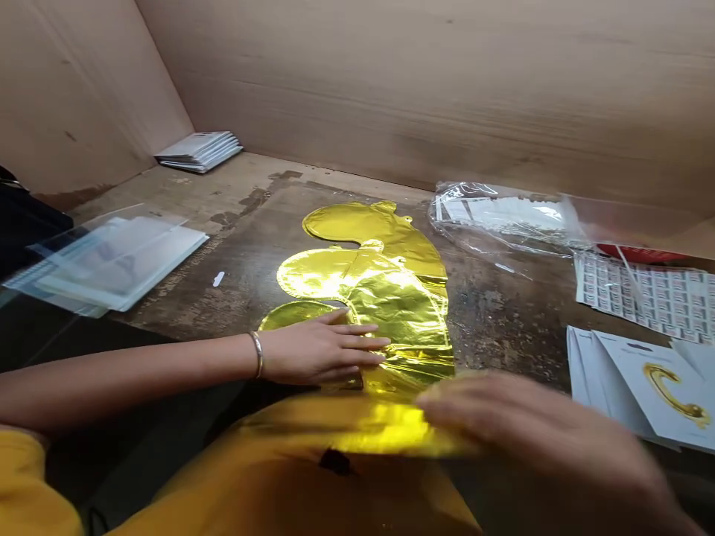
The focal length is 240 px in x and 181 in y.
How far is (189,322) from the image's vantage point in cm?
30.7

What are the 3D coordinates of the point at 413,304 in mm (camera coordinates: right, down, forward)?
(84, 74, 370)

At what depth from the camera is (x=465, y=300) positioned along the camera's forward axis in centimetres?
40.2

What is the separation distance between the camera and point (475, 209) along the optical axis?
56.3 centimetres

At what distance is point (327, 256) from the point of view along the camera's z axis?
0.412 metres

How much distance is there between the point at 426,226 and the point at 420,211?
6.4 centimetres

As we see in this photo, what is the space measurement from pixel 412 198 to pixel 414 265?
0.878 ft

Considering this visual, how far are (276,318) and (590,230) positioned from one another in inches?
26.89

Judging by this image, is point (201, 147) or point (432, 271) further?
point (201, 147)

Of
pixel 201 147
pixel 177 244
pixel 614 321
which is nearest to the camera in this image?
pixel 177 244

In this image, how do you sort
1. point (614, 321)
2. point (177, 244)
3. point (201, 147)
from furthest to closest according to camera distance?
point (201, 147)
point (614, 321)
point (177, 244)

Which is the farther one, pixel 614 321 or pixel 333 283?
pixel 614 321

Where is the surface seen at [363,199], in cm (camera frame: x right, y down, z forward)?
(1.2, -20.3, 53.1)

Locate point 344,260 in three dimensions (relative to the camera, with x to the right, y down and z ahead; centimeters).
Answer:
(-2.3, -1.8, 40.8)

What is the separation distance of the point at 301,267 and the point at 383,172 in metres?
0.401

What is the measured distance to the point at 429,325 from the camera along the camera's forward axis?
355 millimetres

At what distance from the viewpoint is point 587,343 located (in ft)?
1.233

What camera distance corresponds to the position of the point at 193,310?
1.040ft

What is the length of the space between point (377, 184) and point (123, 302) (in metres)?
0.582

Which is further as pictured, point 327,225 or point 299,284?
point 327,225

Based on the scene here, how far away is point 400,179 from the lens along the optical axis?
0.597 meters

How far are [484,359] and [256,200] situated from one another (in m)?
0.551

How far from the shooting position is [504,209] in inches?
21.61
